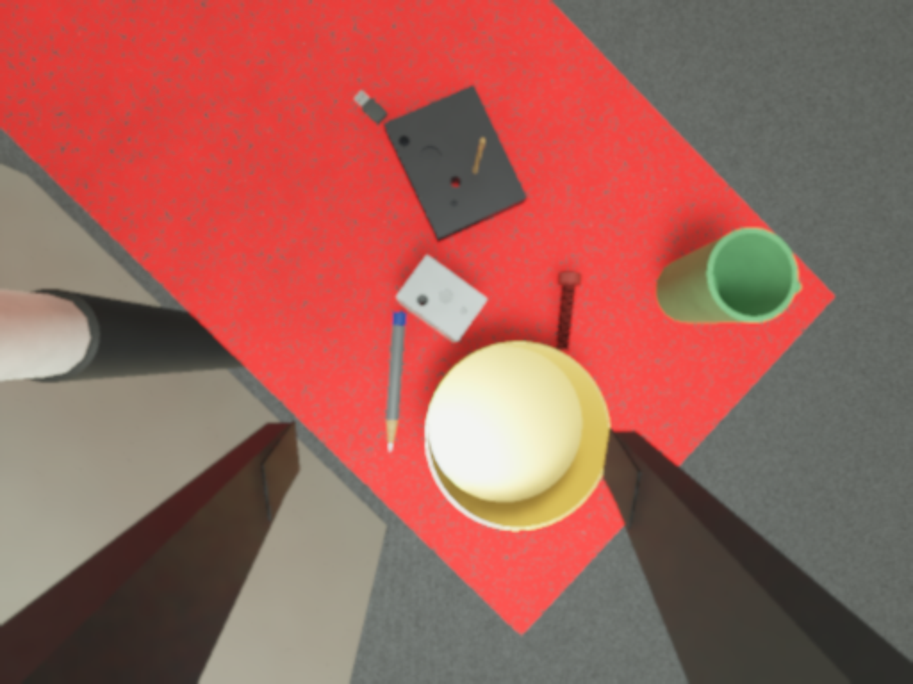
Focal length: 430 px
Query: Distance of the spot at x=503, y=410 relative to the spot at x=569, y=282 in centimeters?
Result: about 14.7 centimeters
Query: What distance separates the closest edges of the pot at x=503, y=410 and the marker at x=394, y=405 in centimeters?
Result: about 2.8 centimeters
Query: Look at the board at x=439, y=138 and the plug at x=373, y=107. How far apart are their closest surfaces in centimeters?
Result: about 0.9 centimeters
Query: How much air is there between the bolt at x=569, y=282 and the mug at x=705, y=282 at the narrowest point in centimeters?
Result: about 8.5 centimeters
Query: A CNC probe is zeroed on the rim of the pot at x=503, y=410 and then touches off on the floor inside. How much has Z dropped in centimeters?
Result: about 6.4 centimeters
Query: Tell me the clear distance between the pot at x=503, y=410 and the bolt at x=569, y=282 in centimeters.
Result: about 1.1 centimeters
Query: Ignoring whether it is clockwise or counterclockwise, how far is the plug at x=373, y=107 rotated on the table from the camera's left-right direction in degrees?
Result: about 43°
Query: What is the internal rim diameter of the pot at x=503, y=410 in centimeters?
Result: about 16.2 centimeters
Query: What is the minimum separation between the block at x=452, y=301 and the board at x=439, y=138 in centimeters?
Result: about 2.8 centimeters
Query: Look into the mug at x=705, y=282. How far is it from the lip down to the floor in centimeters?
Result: about 8.9 centimeters
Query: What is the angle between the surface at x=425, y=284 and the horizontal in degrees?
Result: about 1°
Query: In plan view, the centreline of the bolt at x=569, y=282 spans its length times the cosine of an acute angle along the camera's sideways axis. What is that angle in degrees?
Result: about 84°
